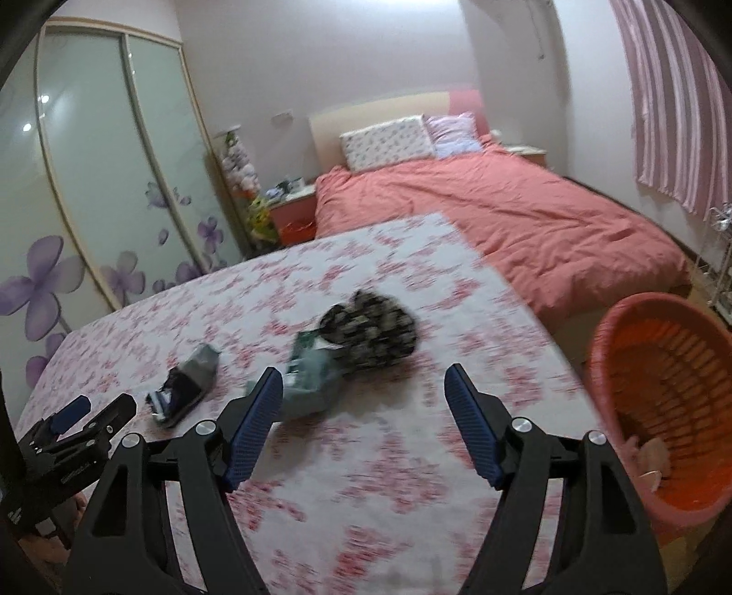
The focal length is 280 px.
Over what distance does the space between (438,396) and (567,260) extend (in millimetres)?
712

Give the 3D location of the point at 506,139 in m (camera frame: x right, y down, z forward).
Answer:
(1.312, -1.481, 2.106)

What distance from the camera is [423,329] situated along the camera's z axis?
0.851 feet

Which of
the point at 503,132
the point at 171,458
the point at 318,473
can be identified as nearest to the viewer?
the point at 171,458

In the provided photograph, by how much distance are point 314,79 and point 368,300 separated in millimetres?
2338

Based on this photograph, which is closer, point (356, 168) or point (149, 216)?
point (149, 216)

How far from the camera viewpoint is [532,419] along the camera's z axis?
0.527ft

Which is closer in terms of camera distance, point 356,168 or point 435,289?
point 435,289

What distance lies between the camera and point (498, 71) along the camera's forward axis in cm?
171.6

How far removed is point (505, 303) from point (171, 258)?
1700 mm

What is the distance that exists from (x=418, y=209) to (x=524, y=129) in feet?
6.54

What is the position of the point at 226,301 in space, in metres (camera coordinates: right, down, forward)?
(-0.210, 0.005, 0.389)

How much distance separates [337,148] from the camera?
200.8 cm

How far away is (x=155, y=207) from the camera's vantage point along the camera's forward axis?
124.4cm

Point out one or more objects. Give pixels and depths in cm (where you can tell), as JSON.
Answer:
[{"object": "orange basket", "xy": [663, 389]}, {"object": "teal wrapper", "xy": [311, 380], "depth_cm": 19.1}, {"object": "patterned wad", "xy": [370, 331], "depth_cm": 20.7}]

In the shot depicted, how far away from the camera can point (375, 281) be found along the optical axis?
1.115ft

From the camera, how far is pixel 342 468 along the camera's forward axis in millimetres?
169

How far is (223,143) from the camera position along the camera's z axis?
6.114 ft
